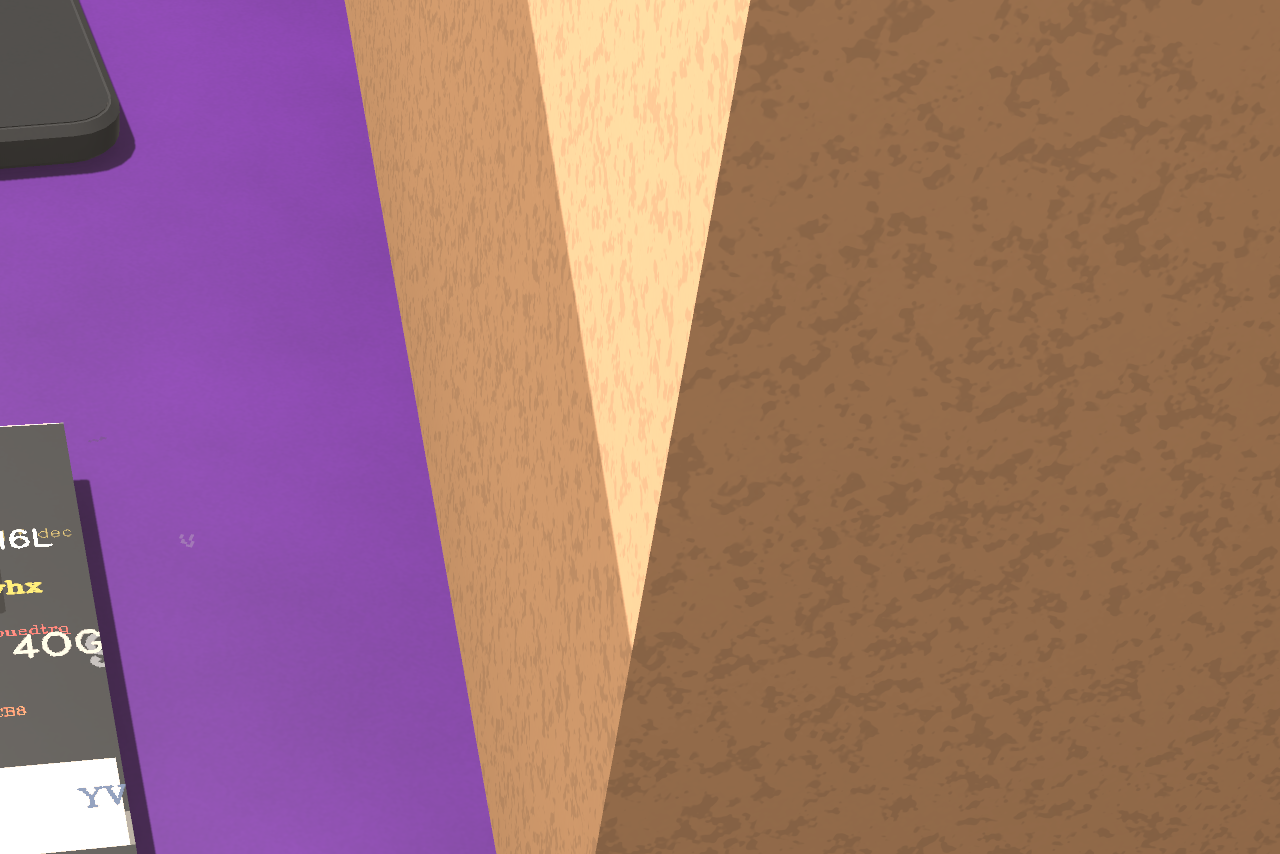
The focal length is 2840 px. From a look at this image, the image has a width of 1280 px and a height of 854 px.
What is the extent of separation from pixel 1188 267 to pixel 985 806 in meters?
0.075

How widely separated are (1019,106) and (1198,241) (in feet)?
0.086

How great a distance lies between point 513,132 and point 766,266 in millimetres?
104

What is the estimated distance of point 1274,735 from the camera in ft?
1.058

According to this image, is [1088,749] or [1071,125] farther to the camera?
[1088,749]

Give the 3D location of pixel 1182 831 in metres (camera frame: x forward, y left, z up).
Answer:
(0.331, -0.063, -0.047)

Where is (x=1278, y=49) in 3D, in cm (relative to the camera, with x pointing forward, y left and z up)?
(26.2, -5.9, 3.5)

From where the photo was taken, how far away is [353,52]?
0.534 metres

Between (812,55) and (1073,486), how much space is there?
6.3 centimetres

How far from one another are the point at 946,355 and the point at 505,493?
4.18 inches

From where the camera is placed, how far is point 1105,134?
0.265 metres

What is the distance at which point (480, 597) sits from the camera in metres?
0.392

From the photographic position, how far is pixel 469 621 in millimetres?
401

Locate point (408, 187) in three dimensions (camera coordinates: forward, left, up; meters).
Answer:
(0.462, 0.038, 0.039)

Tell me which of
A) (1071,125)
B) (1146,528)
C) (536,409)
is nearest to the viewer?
(1071,125)

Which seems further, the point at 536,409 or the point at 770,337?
the point at 536,409

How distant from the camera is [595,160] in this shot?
315 millimetres

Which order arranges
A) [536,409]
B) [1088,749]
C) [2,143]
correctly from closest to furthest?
[1088,749] < [536,409] < [2,143]

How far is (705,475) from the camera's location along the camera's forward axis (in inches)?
11.14

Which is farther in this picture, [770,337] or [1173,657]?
[1173,657]

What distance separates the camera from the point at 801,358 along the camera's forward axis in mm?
276

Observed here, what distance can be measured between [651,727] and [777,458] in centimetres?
3.8

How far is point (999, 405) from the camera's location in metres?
0.284
